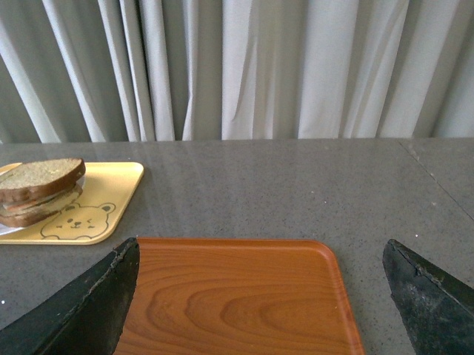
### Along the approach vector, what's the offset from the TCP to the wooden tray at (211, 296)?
16.4 cm

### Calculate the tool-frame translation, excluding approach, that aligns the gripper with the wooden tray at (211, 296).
left by 4.0 cm, down by 23.1 cm

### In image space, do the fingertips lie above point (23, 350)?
yes

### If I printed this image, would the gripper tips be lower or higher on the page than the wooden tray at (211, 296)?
higher

